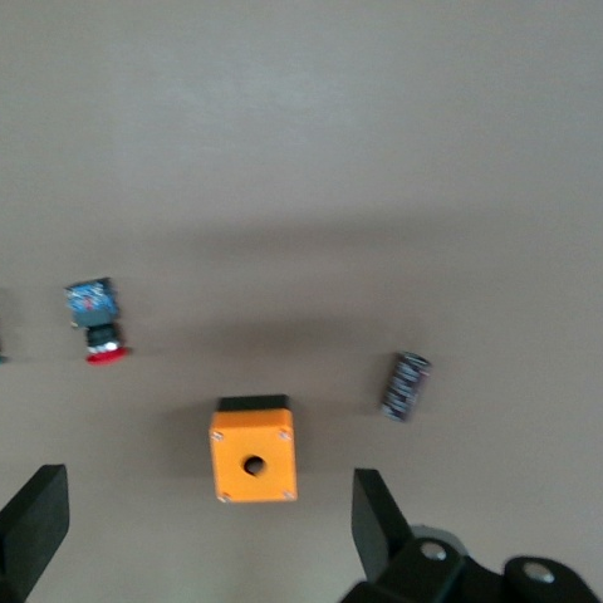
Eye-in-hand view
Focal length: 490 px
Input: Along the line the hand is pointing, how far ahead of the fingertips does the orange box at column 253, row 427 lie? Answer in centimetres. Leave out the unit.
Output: 26.9
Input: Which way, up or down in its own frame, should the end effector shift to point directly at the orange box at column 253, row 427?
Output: down
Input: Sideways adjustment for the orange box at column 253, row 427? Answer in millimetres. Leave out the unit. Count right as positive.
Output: 19
